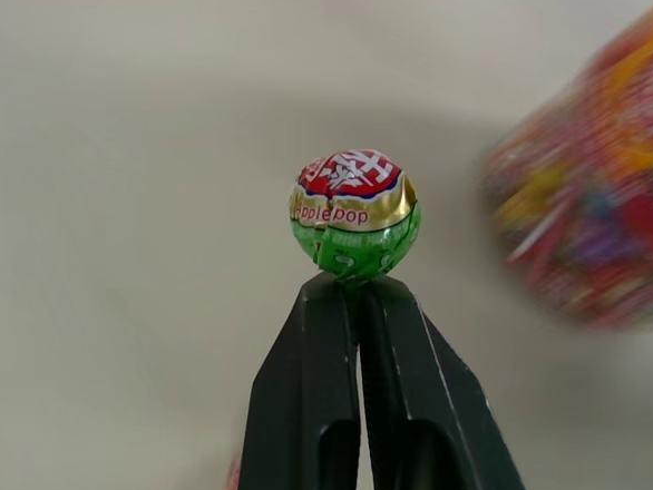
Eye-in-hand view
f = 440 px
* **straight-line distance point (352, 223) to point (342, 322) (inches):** 0.7
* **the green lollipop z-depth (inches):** 3.2
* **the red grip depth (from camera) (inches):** No red grip in this image
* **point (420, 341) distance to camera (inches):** 2.8
